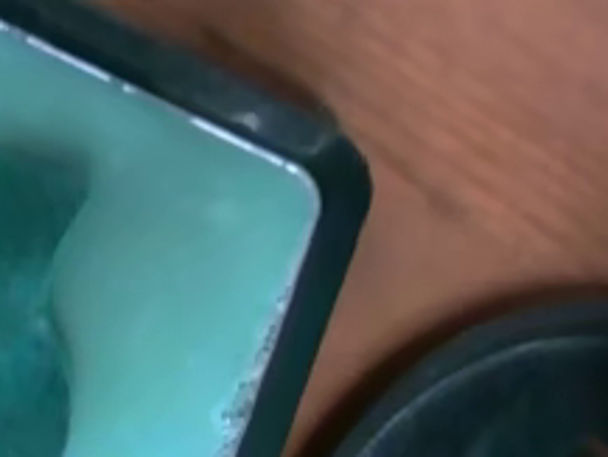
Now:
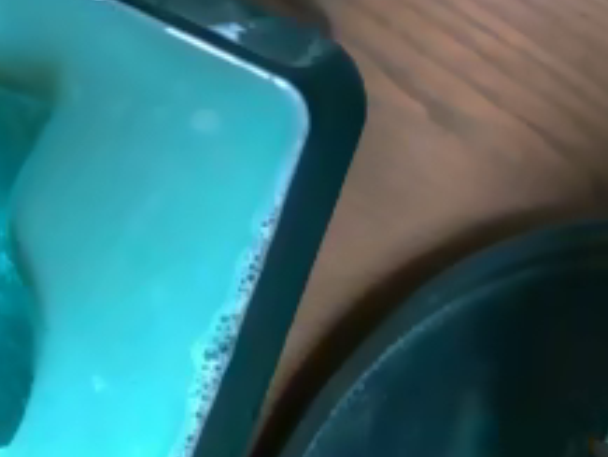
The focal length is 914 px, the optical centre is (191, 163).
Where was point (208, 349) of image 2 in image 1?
[227, 412]
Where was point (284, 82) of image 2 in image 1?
[297, 169]
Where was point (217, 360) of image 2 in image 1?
[235, 423]
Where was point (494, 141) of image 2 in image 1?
[488, 227]
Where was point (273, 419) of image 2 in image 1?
out of view
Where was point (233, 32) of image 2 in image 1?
[252, 123]
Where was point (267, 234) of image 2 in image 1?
[282, 308]
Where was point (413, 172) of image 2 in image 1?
[414, 254]
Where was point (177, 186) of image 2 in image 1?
[200, 262]
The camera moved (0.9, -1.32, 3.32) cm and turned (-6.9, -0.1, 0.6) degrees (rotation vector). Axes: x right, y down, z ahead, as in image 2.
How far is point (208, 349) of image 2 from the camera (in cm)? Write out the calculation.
Match in image 1: (227, 412)
Lens distortion: small
Without the rotation = (227, 412) rotated by (6.9, 0.1, -0.6) degrees = (230, 297)
Parallax in y = 297 - 349 = -52 px
Pixels from centre = 297 - 163 = 134 px
Depth = (focal length × move down - pixels from centre × move ahead) / parallax = (914 × (-1.32) - 134 × 3.32) / (-52) = (-1206.48 - 444.88) / (-52) = -1651.36 / (-52) = 31.8 cm
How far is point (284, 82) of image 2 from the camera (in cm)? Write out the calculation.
Match in image 1: (297, 169)
Lens distortion: small
Without the rotation = (297, 169) rotated by (6.9, 0.1, -0.6) degrees = (299, 57)
Parallax in y = 57 - 82 = -25 px
Pixels from centre = 57 - 163 = -106 px
Depth = (focal length × move down - pixels from centre × move ahead) / parallax = (914 × (-1.32) - (-106) × 3.32) / (-25) = (-1206.48 - (-351.92)) / (-25) = -854.56 / (-25) = 34.2 cm
